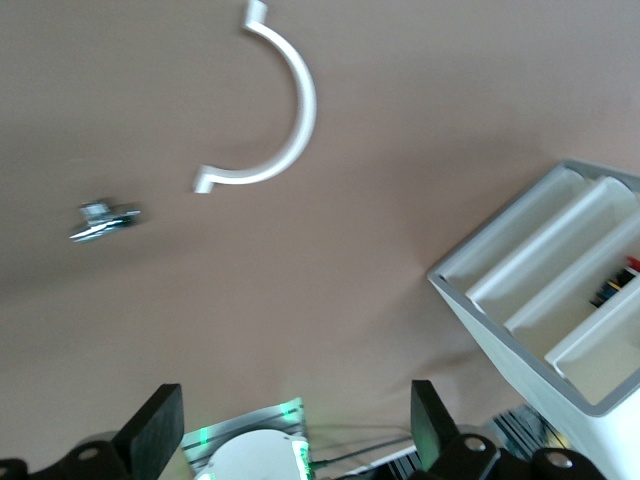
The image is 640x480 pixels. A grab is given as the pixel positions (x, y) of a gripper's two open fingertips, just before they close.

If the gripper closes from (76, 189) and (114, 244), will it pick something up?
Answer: Yes

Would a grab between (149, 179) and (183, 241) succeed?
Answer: No

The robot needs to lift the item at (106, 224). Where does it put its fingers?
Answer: [[88, 192], [116, 237]]

